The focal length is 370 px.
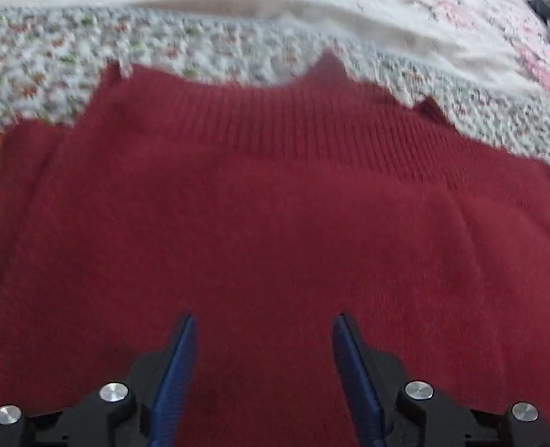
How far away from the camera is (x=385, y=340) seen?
16.4 centimetres

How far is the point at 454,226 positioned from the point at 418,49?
27.9 cm

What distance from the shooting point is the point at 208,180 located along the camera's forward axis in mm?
191

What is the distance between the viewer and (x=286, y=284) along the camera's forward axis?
6.74 inches

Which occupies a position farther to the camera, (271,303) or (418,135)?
(418,135)

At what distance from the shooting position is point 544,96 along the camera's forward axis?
1.386 feet

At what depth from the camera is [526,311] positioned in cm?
20.1

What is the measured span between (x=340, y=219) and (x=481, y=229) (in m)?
0.110

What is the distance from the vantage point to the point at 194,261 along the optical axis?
0.167 metres

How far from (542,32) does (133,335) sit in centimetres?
97.1

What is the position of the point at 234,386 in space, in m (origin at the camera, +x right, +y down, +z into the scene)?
(-0.016, 0.066, 0.140)

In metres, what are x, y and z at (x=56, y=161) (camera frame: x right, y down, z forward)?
(-0.101, -0.029, 0.148)

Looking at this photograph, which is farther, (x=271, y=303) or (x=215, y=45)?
(x=215, y=45)

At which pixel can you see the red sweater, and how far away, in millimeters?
(301,238), 187 millimeters

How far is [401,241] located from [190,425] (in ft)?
0.476

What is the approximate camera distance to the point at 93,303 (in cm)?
13.6

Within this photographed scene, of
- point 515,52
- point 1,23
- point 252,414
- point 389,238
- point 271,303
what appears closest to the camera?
point 252,414

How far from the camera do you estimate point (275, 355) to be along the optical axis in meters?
0.150
